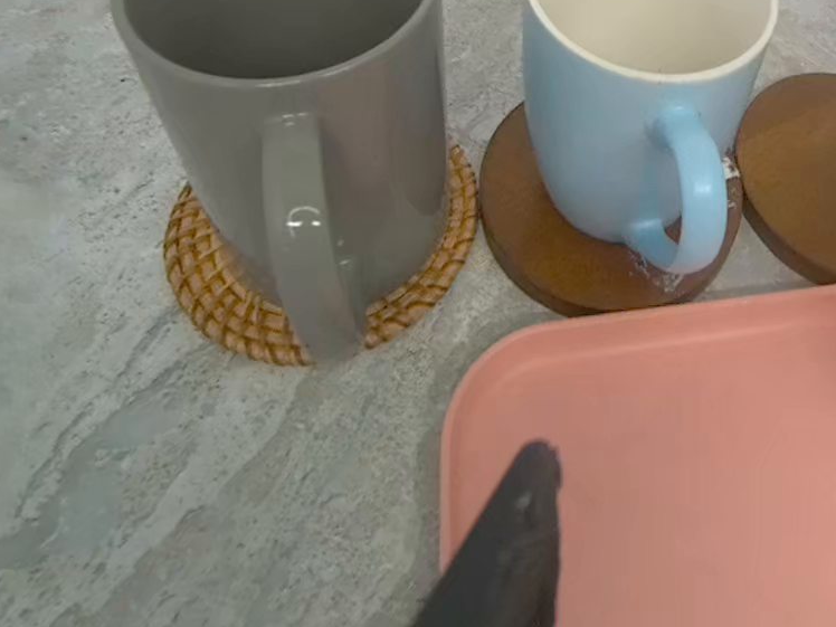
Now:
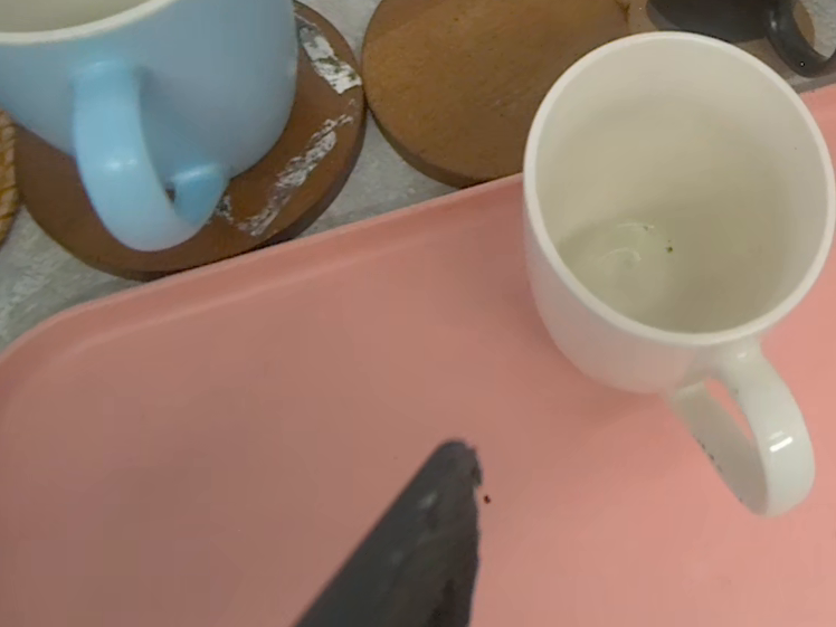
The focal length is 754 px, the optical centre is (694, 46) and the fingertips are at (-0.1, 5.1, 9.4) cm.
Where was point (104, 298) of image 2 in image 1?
[559, 323]
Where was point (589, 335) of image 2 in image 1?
out of view
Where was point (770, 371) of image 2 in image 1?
out of view
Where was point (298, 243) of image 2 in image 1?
[713, 304]
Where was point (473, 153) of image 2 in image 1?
out of view
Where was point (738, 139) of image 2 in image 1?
out of view
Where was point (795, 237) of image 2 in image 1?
out of view
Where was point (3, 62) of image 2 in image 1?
[621, 93]
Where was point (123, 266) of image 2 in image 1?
[561, 299]
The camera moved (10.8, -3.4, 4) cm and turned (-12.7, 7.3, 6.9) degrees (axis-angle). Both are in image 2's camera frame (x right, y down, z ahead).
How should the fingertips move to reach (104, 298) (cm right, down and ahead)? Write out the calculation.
In image 1: (559, 323)
Lens distortion: small
Corrected for the turn = (559, 323) rotated by (12.7, -7.3, -6.9) degrees = (491, 169)
Parallax in x = 491 - 104 = 387 px
Pixels from centre = 491 - 694 = -203 px
Depth = (focal length · move right - pixels from centre · move ahead) / parallax = (754 · 10.8 - (-203) · 4) / 387 = (8143.2 - (-812)) / 387 = 8955.2 / 387 = 23.1 cm
Right of the camera ≈ -18.1 cm
Down from the camera ≈ 7.2 cm
From the fingertips = (right, down, depth) - fingertips = (-18.1, 7.2, 23.1) - (-0.1, 5.1, 9.4) = (-18.0, 2.1, 13.7) cm
Would the fingertips close on that exact spot? no
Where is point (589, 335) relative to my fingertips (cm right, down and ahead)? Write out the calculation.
In image 1: out of view, so can't triangulate
Estimated depth ≈ 19.0 cm
Right of the camera ≈ -2.6 cm
Down from the camera ≈ 6.8 cm
From the fingertips = (right, down, depth) - fingertips = (-2.6, 6.8, 19.0) - (-0.1, 5.1, 9.4) = (-2.5, 1.7, 9.6) cm
Would the fingertips close on that exact spot? no
